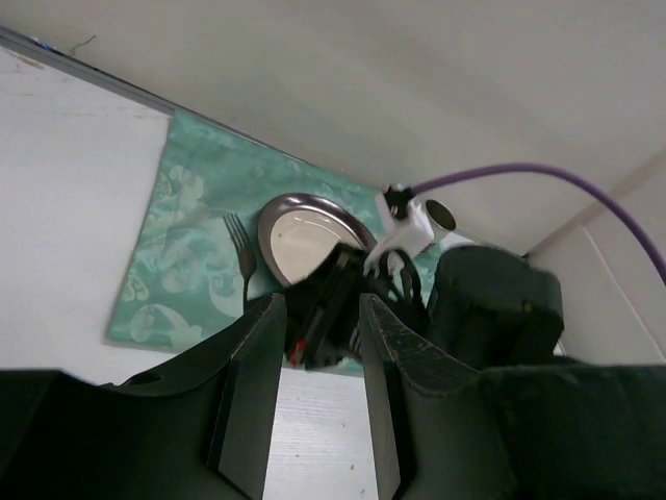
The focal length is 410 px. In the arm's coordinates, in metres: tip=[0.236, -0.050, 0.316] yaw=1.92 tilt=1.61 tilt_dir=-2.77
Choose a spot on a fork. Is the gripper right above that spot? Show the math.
Fork: at (241, 245)
Going straight down, the gripper lands at: (146, 481)
Error right in the picture ≈ 0.040 m
Error up in the picture ≈ 0.292 m
Picture right, in the arm's axes = (cos(yaw), sin(yaw)) = (cos(1.92), sin(1.92)) = (-0.342, 0.940)
Picture up, in the arm's axes = (-sin(yaw), cos(yaw)) = (-0.940, -0.342)
Move = error right × picture right + error up × picture up = 0.040 × (-0.342, 0.940) + 0.292 × (-0.940, -0.342) = (-0.288, -0.062) m
Goal = tip + move = (0.236, -0.050) + (-0.288, -0.062) = (-0.052, -0.112) m
Distance to move = √((-0.288)² + (-0.062)²) = 0.295 m
Lined up (within 0.02 m)? 0.295 ≥ 0.02, so no
